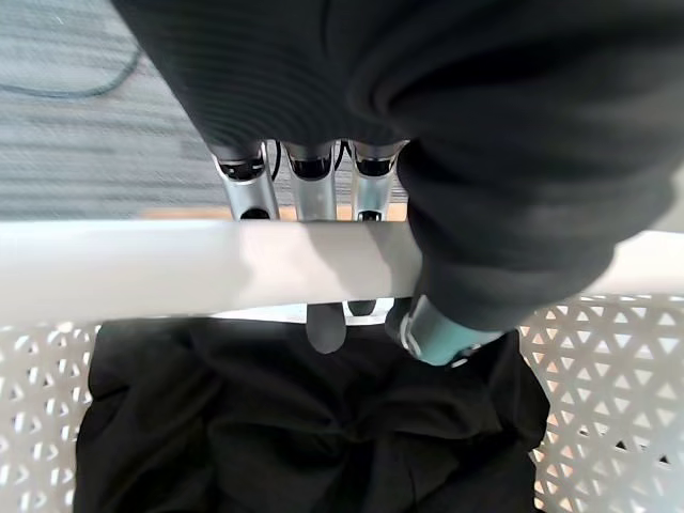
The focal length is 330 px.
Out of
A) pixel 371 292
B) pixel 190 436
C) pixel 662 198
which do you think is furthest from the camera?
pixel 190 436

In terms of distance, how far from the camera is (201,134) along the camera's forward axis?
0.086m

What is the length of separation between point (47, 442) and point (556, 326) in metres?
0.298

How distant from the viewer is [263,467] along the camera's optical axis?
0.172 metres

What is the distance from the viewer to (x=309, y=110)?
69 millimetres

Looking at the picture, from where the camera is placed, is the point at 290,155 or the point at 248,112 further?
the point at 290,155

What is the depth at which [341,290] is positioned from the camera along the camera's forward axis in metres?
0.101

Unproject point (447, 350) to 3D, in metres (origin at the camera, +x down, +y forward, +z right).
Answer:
(0.020, 0.093, 0.027)

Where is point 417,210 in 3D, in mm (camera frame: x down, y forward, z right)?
(-14, 69, 14)

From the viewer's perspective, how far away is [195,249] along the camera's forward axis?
0.286ft

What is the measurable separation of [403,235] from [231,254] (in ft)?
0.166

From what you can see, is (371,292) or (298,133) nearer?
(298,133)

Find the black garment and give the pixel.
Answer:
(300, 429)

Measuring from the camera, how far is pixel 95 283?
0.082 metres

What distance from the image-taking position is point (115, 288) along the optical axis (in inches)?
3.29

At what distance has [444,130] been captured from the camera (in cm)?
4.9

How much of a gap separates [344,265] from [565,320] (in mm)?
199

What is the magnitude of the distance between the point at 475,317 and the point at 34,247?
0.104 metres
